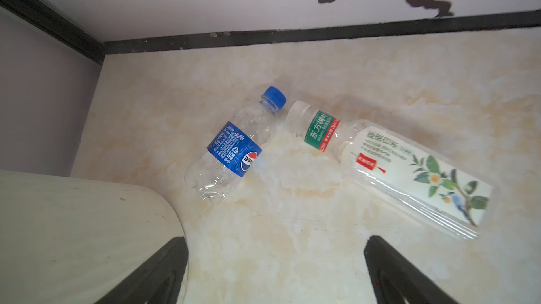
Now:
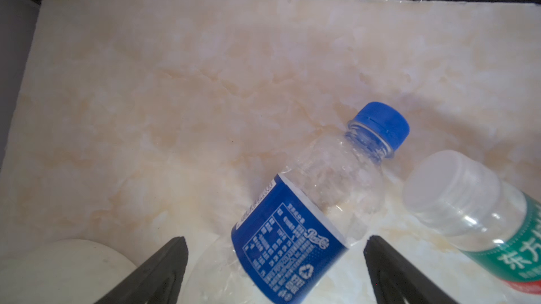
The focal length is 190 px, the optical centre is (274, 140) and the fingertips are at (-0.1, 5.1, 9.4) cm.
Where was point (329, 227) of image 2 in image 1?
[244, 132]
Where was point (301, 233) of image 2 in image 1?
[232, 135]
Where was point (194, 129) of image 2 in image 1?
[190, 116]
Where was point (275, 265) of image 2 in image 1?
[222, 148]
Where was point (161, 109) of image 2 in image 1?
[172, 108]
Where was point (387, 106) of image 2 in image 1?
[275, 87]
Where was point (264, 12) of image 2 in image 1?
[226, 54]
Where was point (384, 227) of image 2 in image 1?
[288, 150]
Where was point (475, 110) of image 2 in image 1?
[325, 89]
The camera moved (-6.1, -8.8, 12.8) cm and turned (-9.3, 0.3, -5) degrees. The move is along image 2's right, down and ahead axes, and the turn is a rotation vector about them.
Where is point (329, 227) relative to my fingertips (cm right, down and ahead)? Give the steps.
Match in image 1: (244, 132)
Lens distortion: small
With the camera's turn undone = (244, 132) rotated by (9.3, -0.3, 5) degrees = (245, 98)
Shift in y = 98 − 227 = -129 px
Pixels from centre = 98 − 140 = -42 px
Depth = (focal length × move down − pixels from centre × move ahead) ÷ shift = (190 × (-8.8) − (-42) × 12.8) ÷ (-129) = (-1672 − (-537.6)) ÷ (-129) = -1134.4 ÷ (-129) = 8.8 cm
Right of the camera ≈ 2.6 cm
Down from the camera ≈ 3.8 cm
Offset = (right, down, depth) − fingertips = (2.6, 3.8, 8.8) − (-0.1, 5.1, 9.4) = (2.7, -1.3, -0.6) cm
Is that point where the fingertips would close? maybe
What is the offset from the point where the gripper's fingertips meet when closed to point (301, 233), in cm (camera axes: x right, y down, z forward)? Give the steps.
Match in image 1: (232, 135)
Lens distortion: small
With the camera's turn undone = (232, 135) rotated by (9.3, -0.3, 5) degrees = (232, 100)
Shift in y = 100 − 233 = -133 px
Pixels from centre = 100 − 140 = -40 px
Depth = (focal length × move down − pixels from centre × move ahead) ÷ shift = (190 × (-8.8) − (-40) × 12.8) ÷ (-133) = (-1672 − (-512)) ÷ (-133) = -1160 ÷ (-133) = 8.7 cm
Right of the camera ≈ 1.2 cm
Down from the camera ≈ 4.0 cm
Offset = (right, down, depth) − fingertips = (1.2, 4.0, 8.7) − (-0.1, 5.1, 9.4) = (1.3, -1.1, -0.7) cm
Is that point where the fingertips would close? maybe
